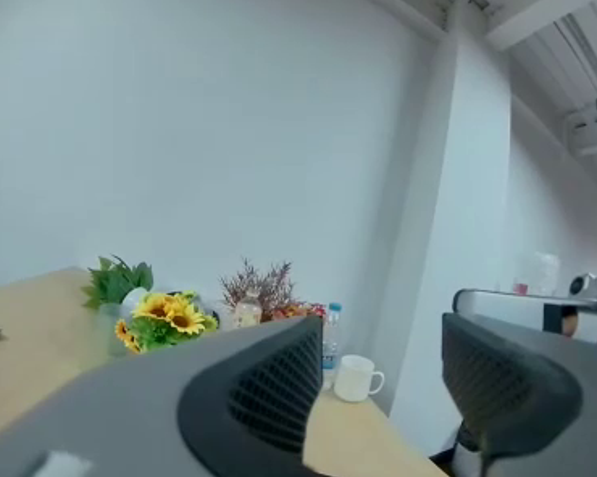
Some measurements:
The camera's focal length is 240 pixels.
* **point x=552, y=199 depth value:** 140.0 cm
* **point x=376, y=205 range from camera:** 111.0 cm
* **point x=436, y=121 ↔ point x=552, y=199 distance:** 167.8 cm
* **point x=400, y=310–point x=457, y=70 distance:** 128.0 cm
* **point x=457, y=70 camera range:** 90.1 cm
